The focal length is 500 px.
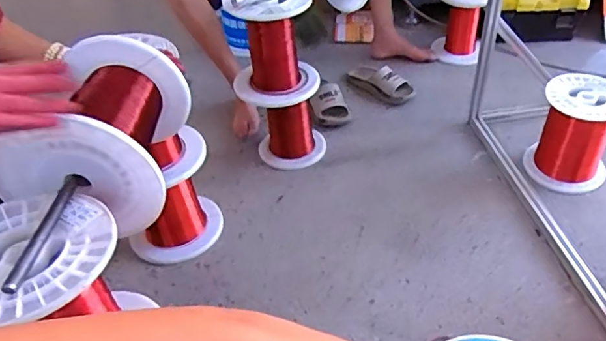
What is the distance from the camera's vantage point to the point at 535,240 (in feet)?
3.603

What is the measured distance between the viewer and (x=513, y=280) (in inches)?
40.50

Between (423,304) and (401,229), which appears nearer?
(423,304)

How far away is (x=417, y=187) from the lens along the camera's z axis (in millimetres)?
1264

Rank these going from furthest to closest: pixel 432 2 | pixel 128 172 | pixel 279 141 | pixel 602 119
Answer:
1. pixel 432 2
2. pixel 279 141
3. pixel 602 119
4. pixel 128 172

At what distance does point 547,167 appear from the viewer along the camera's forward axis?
4.072 feet

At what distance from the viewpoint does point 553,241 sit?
1092 mm

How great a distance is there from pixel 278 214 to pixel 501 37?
3.282 ft

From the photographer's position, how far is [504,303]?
0.989m

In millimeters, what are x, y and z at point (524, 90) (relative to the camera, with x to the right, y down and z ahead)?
(707, -257, 1519)

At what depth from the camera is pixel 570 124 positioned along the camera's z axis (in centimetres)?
113.6

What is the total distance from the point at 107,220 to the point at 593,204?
1.100 metres

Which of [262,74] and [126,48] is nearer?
[126,48]

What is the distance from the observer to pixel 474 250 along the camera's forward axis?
110.1 cm

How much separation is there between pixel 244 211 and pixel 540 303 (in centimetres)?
72.4

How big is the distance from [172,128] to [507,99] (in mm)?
1053

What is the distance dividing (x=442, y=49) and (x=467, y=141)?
0.516 metres

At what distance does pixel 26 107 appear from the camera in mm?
585

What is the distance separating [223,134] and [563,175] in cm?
94.5

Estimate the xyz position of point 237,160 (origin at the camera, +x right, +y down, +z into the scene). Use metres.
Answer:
(-0.179, -0.029, 1.431)

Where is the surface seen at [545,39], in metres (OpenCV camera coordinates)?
(0.903, -0.488, 1.763)

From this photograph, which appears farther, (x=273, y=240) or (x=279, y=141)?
(x=279, y=141)

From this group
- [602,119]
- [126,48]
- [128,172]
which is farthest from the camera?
[602,119]
